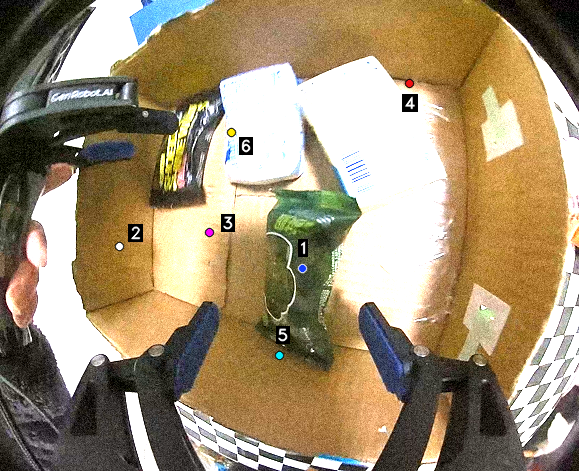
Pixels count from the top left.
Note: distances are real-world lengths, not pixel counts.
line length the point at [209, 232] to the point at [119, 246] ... 11.2 cm
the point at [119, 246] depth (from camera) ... 19.8 cm
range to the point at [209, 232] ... 21.0 cm
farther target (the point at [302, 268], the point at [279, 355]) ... the point at [279, 355]
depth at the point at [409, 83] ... 13.0 cm
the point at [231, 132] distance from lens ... 15.4 cm
